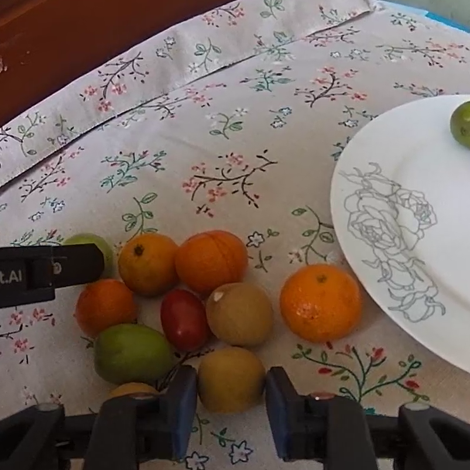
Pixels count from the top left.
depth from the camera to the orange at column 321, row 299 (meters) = 0.169
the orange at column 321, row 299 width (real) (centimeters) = 3.4
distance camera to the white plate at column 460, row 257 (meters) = 0.189
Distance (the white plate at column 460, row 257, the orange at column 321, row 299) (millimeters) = 80
